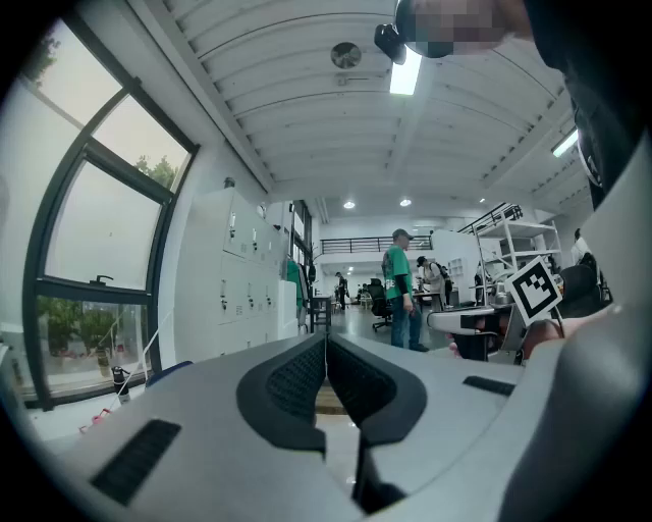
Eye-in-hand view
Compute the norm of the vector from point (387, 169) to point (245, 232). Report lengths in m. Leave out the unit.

2.26

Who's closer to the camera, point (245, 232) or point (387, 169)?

point (245, 232)

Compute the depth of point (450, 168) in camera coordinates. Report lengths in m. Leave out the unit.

1.94

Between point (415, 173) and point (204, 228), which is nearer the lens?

point (204, 228)

